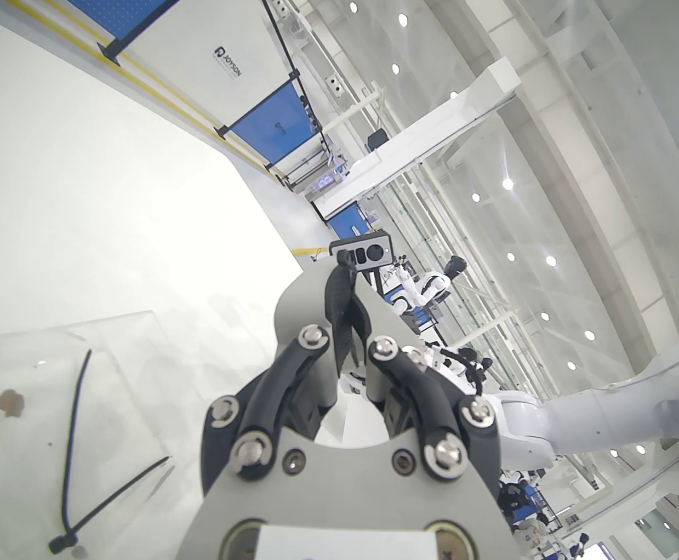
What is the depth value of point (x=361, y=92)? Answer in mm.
It's 5220 mm away.
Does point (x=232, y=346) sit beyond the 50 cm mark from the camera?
No.
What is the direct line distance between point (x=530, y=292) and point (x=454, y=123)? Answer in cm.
The distance is about 378.1 cm.
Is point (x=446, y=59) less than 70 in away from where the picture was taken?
No.
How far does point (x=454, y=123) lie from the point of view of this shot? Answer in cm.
381.6 cm or so.
